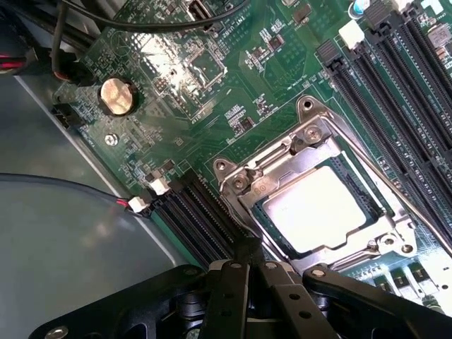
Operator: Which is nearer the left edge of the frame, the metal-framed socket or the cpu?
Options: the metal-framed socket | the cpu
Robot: the metal-framed socket
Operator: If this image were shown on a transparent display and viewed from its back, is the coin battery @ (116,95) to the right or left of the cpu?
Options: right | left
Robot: right
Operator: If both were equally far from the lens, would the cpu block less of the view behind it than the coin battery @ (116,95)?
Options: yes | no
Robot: no
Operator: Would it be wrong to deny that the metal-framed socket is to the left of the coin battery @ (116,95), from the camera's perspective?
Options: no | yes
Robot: no
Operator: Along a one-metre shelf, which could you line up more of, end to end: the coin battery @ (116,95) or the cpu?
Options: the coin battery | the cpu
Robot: the coin battery
